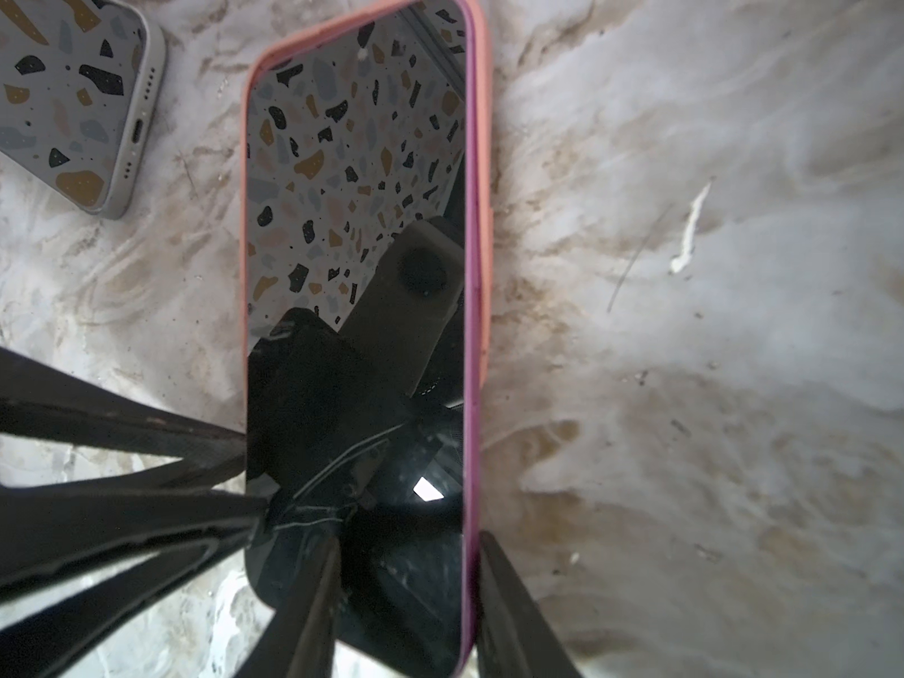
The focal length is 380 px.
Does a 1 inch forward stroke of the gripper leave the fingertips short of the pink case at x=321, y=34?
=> yep
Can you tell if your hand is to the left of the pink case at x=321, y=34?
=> nope
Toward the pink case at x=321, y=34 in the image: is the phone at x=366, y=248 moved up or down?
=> up
